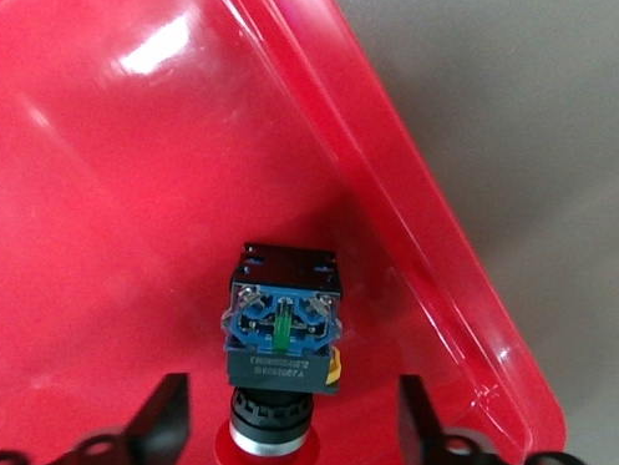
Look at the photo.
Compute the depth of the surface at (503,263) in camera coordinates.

0.178 metres

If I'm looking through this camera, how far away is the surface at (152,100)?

0.150 metres

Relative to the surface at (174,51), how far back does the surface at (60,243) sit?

0.025 metres

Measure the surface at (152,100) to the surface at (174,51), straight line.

0.017 metres

